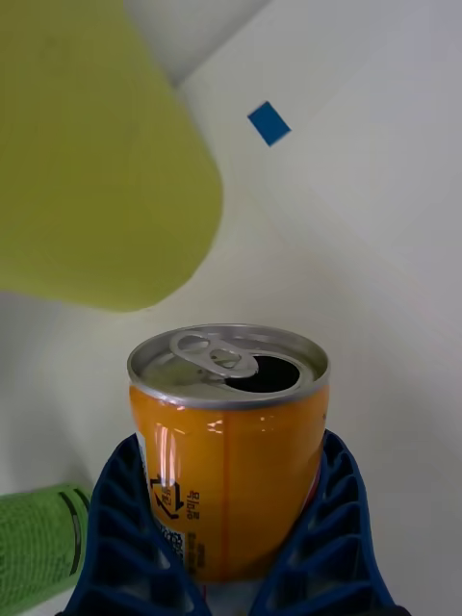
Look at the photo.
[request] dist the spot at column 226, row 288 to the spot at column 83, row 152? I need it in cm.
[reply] approx. 12.2 centimetres
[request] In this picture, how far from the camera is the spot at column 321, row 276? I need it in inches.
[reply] approx. 8.8 inches
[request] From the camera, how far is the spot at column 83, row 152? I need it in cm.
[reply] approx. 15.7 centimetres
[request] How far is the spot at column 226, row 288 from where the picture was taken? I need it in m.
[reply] approx. 0.250 metres
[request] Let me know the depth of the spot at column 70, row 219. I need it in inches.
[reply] approx. 6.8 inches
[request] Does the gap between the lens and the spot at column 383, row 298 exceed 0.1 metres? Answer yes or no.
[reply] yes
